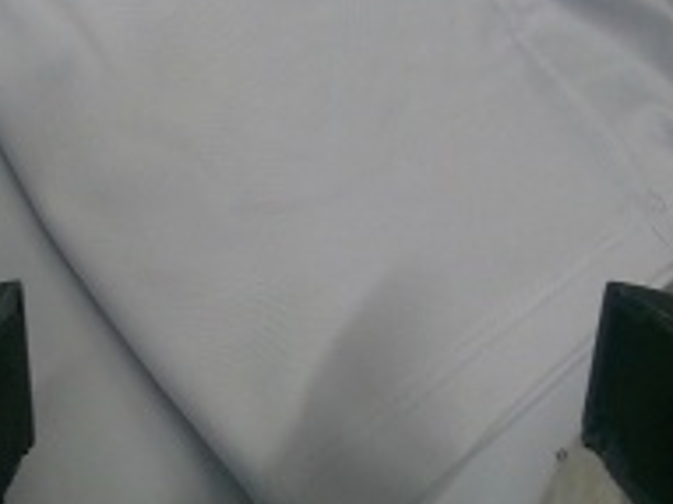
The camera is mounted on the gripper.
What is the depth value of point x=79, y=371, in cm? Somewhere near 11.5 cm.
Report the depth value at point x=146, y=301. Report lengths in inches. The depth is 4.9 in.
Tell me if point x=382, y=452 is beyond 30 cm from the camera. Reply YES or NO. NO
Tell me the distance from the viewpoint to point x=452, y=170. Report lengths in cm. Its depth is about 17.2 cm.
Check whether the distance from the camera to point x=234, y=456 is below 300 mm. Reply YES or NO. YES
